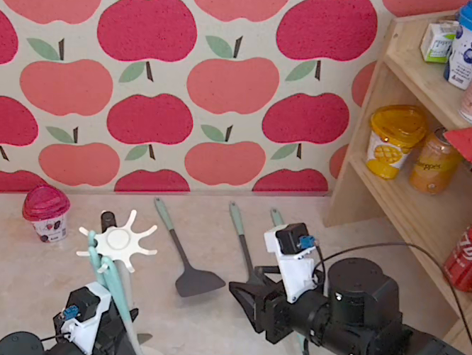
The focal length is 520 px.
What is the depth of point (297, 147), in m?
1.19
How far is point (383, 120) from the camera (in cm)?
91.3
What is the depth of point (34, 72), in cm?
103.1
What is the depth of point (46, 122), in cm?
112.6
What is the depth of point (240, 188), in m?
1.28
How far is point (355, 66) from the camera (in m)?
1.03
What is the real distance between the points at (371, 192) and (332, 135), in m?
0.24
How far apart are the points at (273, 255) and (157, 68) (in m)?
0.56
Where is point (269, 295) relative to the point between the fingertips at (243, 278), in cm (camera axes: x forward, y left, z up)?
-8.6, -2.0, -1.5
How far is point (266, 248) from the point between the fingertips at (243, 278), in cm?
10.3
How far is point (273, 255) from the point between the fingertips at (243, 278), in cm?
10.6
